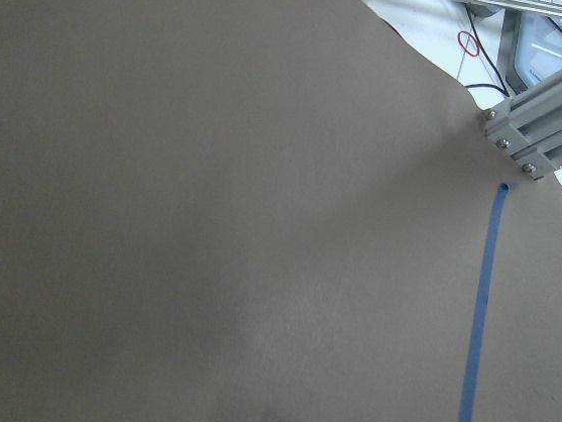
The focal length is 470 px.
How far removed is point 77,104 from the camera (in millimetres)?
221

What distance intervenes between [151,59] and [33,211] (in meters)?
0.103

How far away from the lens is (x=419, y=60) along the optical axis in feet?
1.226

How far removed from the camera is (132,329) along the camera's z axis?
198 millimetres

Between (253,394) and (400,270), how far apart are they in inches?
4.76

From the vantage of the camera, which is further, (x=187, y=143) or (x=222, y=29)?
(x=222, y=29)

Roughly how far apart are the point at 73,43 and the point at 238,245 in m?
0.127

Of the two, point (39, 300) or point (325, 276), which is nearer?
point (39, 300)

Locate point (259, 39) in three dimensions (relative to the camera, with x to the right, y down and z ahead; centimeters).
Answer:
(-1.3, -10.7, 29.5)

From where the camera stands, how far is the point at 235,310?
8.79 inches

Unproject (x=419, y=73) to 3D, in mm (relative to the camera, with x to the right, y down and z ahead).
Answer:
(109, -109, 368)

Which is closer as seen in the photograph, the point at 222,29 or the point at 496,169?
the point at 222,29

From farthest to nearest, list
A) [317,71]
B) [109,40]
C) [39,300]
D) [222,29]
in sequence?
[317,71], [222,29], [109,40], [39,300]

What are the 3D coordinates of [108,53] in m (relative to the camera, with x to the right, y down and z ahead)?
(-0.087, -0.079, 0.238)

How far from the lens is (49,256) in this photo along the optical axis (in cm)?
19.2

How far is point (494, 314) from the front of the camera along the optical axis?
31.5 cm

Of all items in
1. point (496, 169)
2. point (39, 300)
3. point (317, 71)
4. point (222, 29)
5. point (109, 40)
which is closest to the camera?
point (39, 300)

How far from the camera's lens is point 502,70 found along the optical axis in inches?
26.20

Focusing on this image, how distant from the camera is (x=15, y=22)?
0.220m

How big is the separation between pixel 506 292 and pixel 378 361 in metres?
0.133

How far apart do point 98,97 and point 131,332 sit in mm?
112

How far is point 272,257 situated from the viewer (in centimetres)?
24.4

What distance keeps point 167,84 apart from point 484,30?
0.597 m
